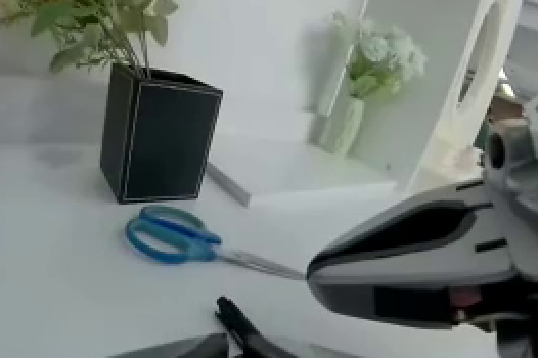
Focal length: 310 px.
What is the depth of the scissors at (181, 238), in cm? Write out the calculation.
Actual span ≈ 12.7 cm
Endpoints: (128, 225), (274, 262)
Span in pixels = √((274 − 128)² + (262 − 225)²) = 151 px
Distance from the camera = focal length × actual span ÷ span in pixels = 310 × 12.7 ÷ 151 = 26.1 cm
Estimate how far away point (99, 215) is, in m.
0.256
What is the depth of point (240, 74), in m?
0.518
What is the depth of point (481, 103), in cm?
152.2
